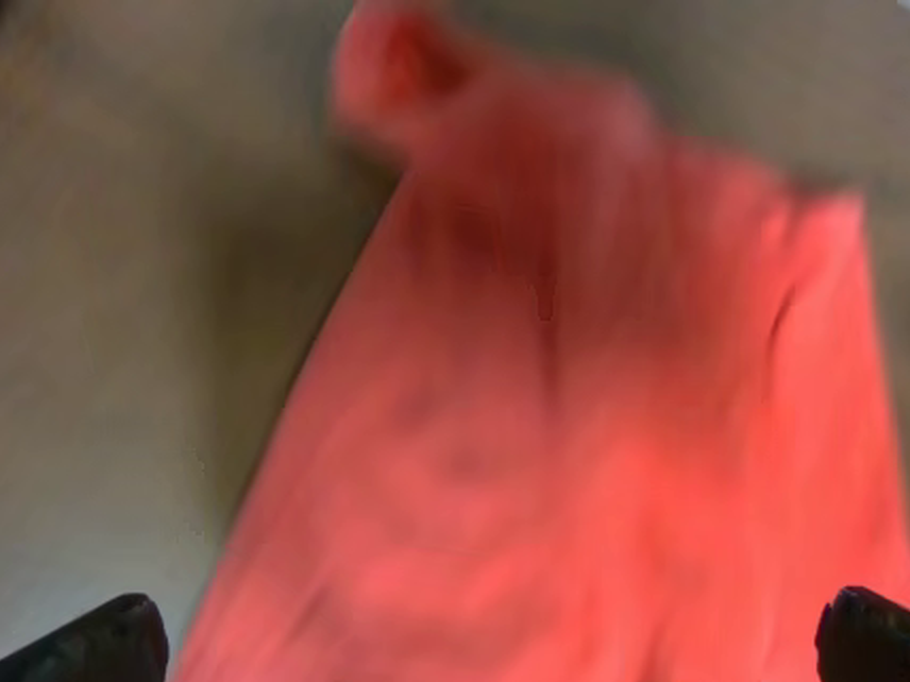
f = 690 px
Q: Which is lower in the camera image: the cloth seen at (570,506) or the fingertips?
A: the fingertips
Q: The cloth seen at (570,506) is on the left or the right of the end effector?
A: right
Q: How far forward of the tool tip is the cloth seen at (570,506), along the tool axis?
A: 9.0 centimetres
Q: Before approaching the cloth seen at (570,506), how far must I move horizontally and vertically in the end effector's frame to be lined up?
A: 2.2 centimetres right / 4.6 centimetres down
